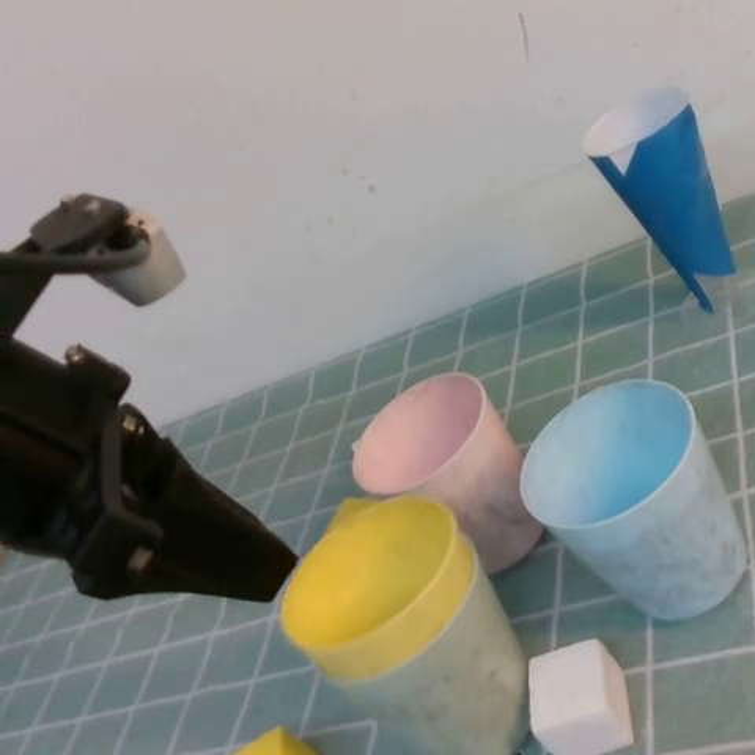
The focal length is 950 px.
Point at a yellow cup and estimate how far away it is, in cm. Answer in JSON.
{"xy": [375, 590], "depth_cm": 40.8}
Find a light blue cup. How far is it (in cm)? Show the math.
Pixel: (620, 478)
Edges: (585, 396), (675, 619)
Size in pixels = √((675 - 585)² + (619 - 396)²) = 240 px
Actual size ≈ 10.2 cm
Distance from the camera = focal length × actual size / size in pixels = 950 × 10.2 / 240 = 40.4 cm
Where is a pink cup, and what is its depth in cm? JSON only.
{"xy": [438, 444], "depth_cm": 50.4}
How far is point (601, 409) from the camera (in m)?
0.42
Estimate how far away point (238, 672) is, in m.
0.53
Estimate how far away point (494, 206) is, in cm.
64.4
